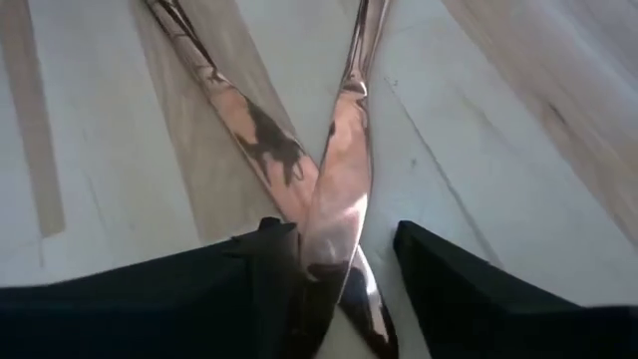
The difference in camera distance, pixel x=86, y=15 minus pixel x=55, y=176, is 2.1 cm.
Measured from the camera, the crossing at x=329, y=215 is 9.5 cm away.
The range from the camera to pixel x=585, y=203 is 10.3 cm.
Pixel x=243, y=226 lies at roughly 9.7 cm from the camera.
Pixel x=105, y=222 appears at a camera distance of 9.9 cm.
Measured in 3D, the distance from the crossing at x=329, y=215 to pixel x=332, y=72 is 5.2 cm.
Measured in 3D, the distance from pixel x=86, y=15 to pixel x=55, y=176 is 6.8 cm.
